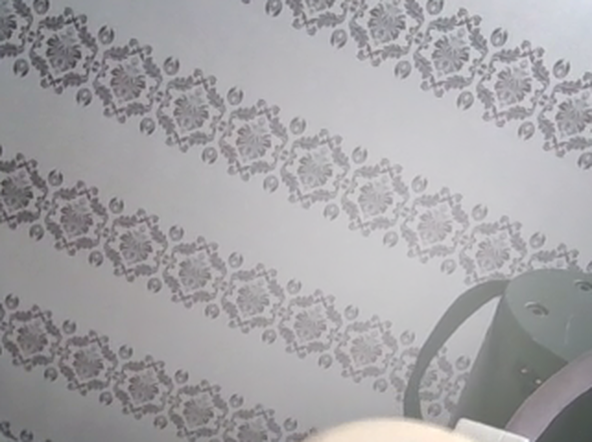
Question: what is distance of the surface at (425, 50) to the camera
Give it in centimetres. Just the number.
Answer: 62.3

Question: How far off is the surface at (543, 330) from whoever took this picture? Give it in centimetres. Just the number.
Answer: 20.1

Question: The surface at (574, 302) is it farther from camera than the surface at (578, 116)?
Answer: no

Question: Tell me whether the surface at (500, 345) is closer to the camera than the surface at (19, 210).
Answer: yes

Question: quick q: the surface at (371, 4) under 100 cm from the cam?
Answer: yes

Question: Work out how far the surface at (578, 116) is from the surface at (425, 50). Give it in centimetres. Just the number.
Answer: 14.2

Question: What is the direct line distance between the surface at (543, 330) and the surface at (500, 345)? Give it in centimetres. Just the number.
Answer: 1.3

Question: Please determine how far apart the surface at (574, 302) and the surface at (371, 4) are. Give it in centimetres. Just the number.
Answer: 44.4

